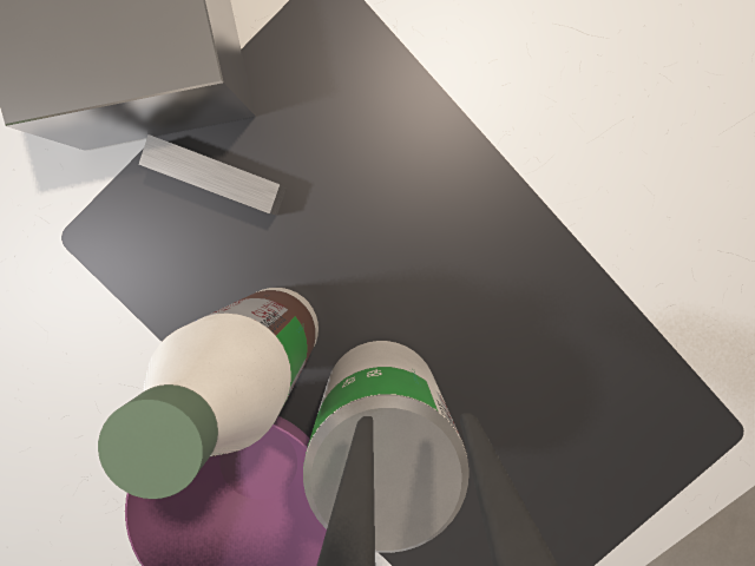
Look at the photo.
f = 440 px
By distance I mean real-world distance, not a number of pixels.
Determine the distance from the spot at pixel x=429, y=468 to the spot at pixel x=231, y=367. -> 9.6 centimeters
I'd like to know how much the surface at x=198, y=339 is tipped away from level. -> 66°
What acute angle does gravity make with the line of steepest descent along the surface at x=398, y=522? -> 90°
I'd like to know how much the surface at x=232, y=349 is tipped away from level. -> 66°
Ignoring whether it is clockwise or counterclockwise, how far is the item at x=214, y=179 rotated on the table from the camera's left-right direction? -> 21°
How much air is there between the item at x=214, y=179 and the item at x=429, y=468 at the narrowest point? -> 10.1 centimeters
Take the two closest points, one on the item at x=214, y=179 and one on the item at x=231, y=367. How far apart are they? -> 4.7 centimeters
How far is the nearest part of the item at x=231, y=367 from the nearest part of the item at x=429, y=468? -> 1.8 centimeters
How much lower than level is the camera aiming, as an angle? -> 84°
